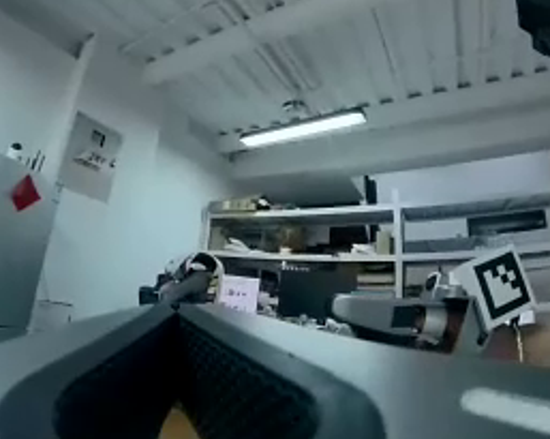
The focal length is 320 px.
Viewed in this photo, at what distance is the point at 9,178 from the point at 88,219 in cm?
89.8

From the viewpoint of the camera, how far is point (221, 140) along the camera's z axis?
4.118 m

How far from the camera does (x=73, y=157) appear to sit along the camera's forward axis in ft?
6.398

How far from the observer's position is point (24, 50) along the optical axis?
1.667 m

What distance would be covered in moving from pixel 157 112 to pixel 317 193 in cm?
262.7

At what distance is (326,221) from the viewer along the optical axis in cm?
344.8

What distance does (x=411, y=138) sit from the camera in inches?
139.06

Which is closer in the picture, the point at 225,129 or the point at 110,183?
the point at 110,183

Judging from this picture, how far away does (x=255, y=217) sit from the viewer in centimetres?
349.8

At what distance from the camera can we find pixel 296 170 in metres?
4.003

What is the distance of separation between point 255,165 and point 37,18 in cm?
309.5

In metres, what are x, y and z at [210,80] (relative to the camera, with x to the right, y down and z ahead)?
(-0.576, -1.347, 2.908)

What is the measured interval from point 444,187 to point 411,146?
158.5 centimetres

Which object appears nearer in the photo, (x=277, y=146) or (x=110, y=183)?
(x=110, y=183)

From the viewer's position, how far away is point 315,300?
263.9cm

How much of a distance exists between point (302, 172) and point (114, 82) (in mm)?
2430

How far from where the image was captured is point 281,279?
9.246ft

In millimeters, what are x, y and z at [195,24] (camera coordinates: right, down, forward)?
(-543, -1499, 2150)

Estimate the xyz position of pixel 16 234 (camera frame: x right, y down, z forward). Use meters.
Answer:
(-1.269, 0.136, 1.293)

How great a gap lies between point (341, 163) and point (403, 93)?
104.9 centimetres

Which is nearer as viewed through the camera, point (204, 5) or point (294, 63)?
point (204, 5)

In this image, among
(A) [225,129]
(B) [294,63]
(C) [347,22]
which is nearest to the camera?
(C) [347,22]

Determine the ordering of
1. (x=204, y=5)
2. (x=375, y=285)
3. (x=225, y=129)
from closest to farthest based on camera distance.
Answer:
(x=204, y=5), (x=375, y=285), (x=225, y=129)
